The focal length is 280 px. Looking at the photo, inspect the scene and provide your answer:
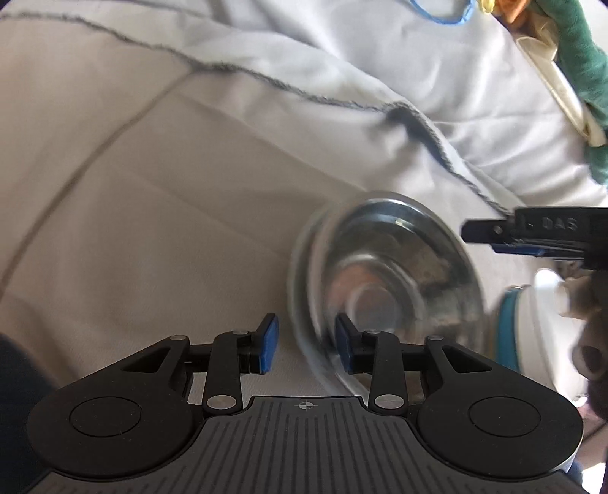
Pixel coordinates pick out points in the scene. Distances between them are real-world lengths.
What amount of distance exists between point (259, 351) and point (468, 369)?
0.235 feet

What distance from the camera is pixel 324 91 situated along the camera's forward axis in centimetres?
34.7

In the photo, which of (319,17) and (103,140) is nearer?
(103,140)

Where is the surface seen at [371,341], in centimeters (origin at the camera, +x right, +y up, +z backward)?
(2.5, -3.4, -10.0)

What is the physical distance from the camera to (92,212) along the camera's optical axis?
0.580 ft

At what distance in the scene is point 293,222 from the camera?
23.7 cm

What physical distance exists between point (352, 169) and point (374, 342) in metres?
0.23

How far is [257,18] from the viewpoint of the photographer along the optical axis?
1.097 ft

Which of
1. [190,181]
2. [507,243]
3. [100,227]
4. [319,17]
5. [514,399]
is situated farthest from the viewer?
[319,17]

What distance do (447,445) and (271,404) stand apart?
0.04m

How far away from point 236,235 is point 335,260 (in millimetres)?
79

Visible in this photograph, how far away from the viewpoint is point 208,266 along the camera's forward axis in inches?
7.68

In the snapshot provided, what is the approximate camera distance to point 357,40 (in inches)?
14.05

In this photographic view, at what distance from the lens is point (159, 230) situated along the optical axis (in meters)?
0.19

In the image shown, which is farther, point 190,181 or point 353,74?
point 353,74

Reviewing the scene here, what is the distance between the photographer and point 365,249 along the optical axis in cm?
19.4

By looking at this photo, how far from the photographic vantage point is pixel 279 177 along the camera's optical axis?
0.25 meters

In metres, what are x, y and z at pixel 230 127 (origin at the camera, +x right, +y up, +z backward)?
(-0.073, 0.123, -0.261)

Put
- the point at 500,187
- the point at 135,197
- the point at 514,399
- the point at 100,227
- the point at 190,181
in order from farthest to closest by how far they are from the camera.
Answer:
the point at 500,187 > the point at 190,181 > the point at 135,197 > the point at 100,227 > the point at 514,399

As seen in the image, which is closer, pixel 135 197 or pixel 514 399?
pixel 514 399

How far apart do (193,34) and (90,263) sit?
0.37 meters

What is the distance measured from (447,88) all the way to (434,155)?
130 millimetres

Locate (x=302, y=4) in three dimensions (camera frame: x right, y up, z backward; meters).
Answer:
(-0.002, 0.371, -0.312)
